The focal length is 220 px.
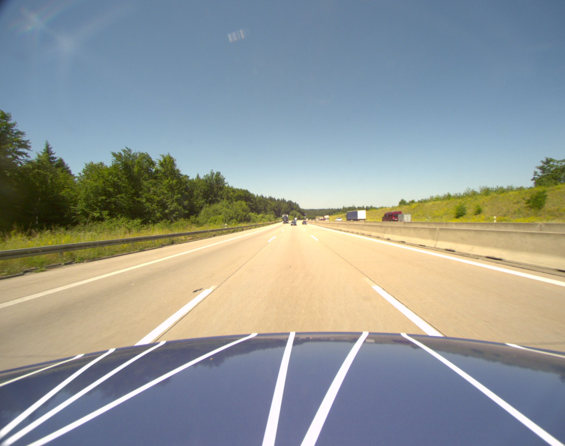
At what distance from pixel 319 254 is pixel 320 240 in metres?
6.89

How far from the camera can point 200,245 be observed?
53.1ft

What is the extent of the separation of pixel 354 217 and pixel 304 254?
66452mm

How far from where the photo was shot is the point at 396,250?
10.7 metres

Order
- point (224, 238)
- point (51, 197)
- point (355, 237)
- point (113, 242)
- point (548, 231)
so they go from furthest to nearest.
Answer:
1. point (51, 197)
2. point (224, 238)
3. point (355, 237)
4. point (113, 242)
5. point (548, 231)

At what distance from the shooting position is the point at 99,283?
6.66m

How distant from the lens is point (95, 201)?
32797mm

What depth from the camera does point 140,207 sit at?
4095 cm

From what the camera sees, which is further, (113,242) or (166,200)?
(166,200)

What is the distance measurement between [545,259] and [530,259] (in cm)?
36

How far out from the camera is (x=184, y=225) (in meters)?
31.6

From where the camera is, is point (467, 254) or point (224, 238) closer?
point (467, 254)

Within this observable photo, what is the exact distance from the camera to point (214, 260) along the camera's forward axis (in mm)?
9773

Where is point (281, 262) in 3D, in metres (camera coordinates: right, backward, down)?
(-0.02, -8.70, 1.59)

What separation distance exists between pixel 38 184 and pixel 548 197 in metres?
76.7

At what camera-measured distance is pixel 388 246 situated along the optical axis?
477 inches

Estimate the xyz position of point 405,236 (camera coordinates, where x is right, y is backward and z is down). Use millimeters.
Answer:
(7628, -12977, 824)

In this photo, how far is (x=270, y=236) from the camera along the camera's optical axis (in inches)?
946

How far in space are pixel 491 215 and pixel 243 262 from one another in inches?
1710

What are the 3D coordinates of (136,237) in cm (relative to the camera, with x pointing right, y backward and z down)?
(-942, -1449, 94)

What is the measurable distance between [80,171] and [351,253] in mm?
57574

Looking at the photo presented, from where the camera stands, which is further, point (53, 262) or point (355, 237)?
point (355, 237)

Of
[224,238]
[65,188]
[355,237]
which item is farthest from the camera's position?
[65,188]
